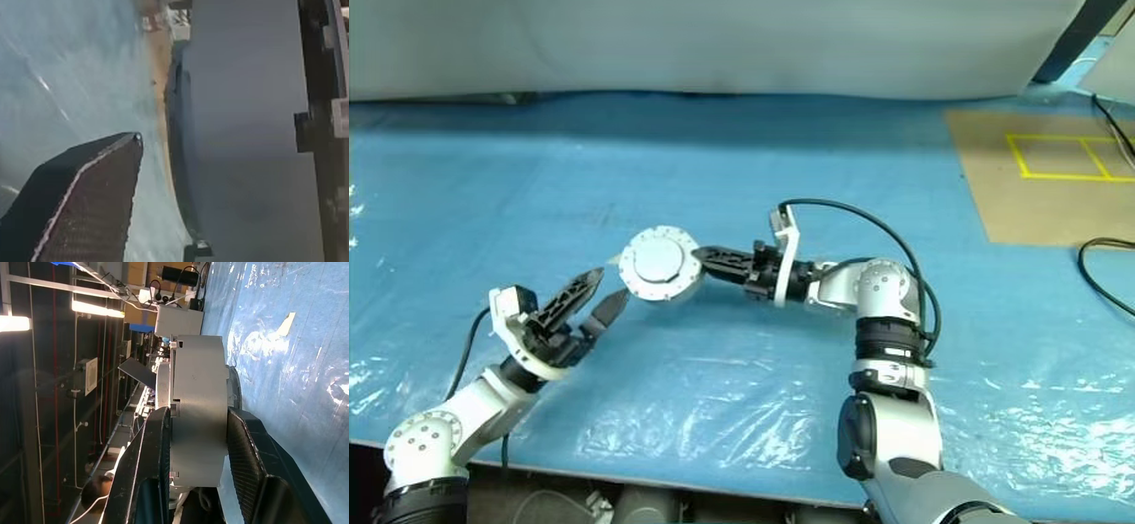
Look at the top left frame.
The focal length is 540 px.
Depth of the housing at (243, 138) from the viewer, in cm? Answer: 10.2 centimeters
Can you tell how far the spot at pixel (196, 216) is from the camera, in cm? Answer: 11.1 centimeters
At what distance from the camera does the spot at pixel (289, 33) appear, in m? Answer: 0.105 meters
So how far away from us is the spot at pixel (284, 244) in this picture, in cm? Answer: 11.0 centimeters
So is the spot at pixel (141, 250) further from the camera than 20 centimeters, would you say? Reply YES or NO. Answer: YES
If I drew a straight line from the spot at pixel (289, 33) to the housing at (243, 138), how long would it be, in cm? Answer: 2.4 centimeters
